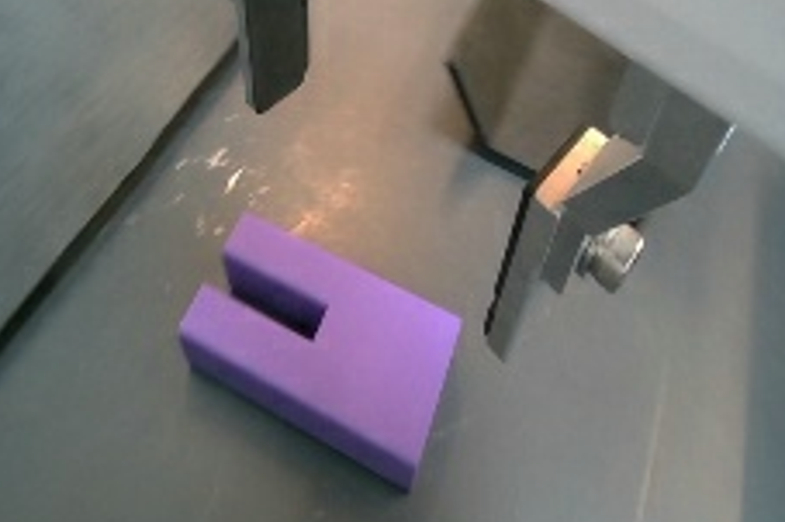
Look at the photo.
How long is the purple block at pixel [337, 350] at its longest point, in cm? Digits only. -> 10
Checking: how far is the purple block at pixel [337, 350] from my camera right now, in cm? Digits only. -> 21
